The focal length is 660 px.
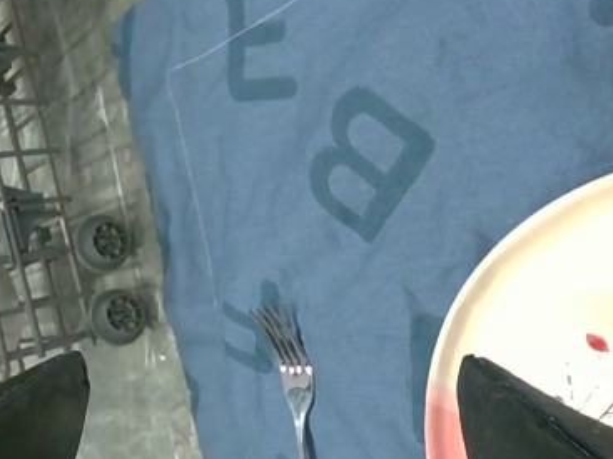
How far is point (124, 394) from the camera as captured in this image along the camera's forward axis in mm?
455

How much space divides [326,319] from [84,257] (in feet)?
0.591

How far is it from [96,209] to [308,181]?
20.9 centimetres

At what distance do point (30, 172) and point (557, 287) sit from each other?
41.7 cm

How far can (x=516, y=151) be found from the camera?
0.744ft

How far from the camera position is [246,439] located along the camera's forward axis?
352 mm

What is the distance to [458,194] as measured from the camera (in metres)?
0.244

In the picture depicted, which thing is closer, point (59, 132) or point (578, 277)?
point (578, 277)

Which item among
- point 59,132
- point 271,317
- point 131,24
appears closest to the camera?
point 271,317

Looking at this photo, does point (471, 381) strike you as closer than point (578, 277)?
Yes

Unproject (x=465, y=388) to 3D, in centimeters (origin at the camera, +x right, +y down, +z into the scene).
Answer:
(3.5, 3.5, 14.3)

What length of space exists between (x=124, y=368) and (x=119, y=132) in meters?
0.161

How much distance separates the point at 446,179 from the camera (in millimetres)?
247

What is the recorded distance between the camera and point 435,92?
0.807ft

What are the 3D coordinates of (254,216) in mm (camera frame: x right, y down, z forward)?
(-25, -6, 324)

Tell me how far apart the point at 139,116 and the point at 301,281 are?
0.497ft

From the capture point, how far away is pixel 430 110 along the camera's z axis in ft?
0.814

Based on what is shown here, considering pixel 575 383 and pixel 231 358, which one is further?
pixel 231 358

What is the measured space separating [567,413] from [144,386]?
37.1 cm

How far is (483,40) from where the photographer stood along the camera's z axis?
9.09 inches

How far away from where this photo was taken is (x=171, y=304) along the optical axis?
38.8 cm

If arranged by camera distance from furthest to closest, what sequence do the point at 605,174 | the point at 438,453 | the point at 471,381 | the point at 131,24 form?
the point at 131,24 → the point at 438,453 → the point at 605,174 → the point at 471,381

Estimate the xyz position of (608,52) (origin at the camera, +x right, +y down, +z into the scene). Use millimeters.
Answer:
(91, -53, 204)
